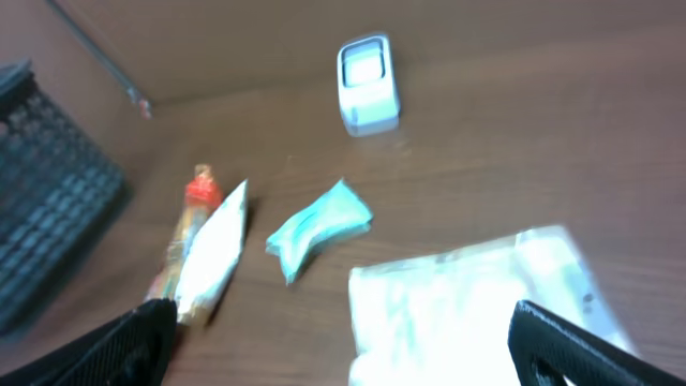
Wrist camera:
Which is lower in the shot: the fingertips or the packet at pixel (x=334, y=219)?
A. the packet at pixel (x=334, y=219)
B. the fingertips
B

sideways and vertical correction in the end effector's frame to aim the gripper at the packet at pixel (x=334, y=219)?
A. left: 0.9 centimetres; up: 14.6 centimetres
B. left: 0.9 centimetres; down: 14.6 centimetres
B

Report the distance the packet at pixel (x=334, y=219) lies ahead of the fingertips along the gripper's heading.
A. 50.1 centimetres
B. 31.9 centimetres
B

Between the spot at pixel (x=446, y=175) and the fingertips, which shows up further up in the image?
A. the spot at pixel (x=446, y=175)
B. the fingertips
A

